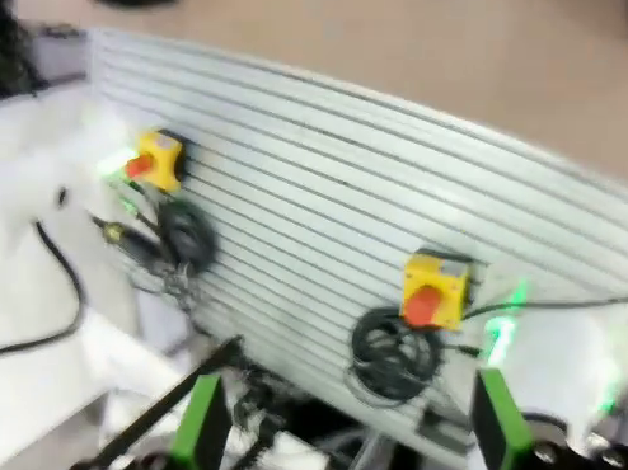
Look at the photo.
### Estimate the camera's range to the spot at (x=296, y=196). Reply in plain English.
The spot at (x=296, y=196) is at a depth of 66.8 centimetres.

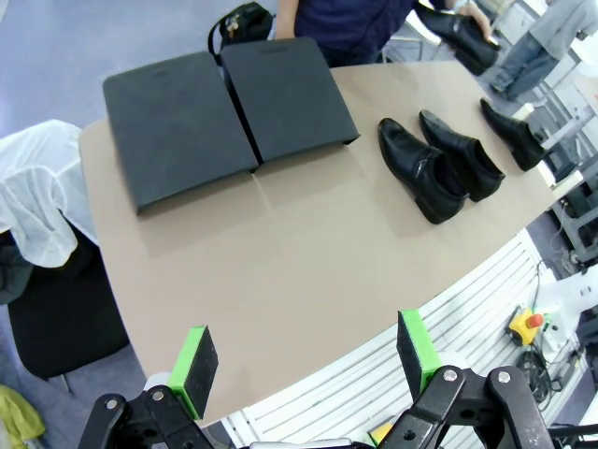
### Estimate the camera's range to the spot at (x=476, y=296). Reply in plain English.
The spot at (x=476, y=296) is at a depth of 81.4 centimetres.

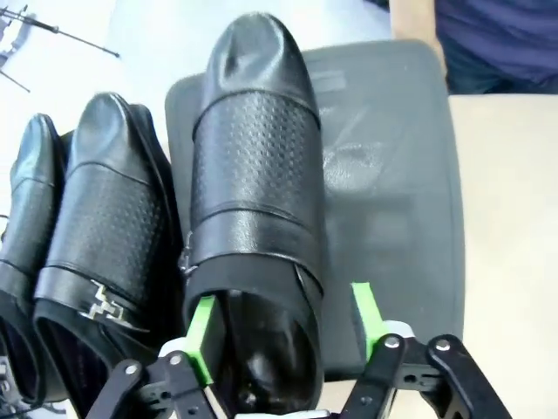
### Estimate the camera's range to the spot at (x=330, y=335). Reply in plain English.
The spot at (x=330, y=335) is at a depth of 22.6 centimetres.

